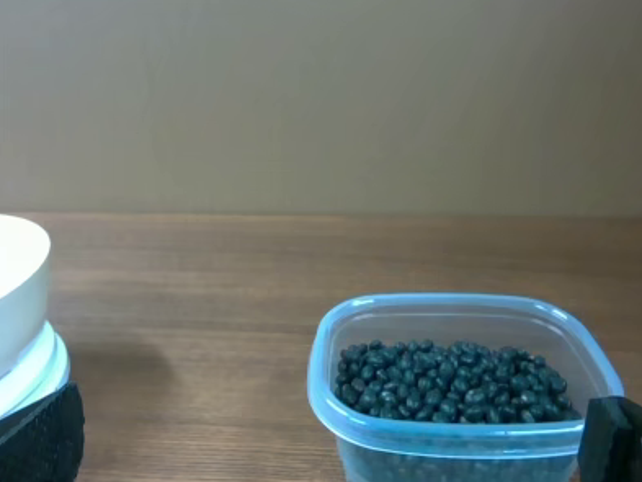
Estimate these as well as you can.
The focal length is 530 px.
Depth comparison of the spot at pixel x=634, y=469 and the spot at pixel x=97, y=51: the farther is the spot at pixel x=97, y=51.
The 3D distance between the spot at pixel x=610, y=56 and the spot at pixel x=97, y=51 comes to 0.547 m.
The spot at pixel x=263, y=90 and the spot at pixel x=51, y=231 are 0.291 m apart.
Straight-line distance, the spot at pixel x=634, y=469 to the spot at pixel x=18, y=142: 0.695 m.
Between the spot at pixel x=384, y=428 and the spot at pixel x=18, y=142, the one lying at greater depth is the spot at pixel x=18, y=142.
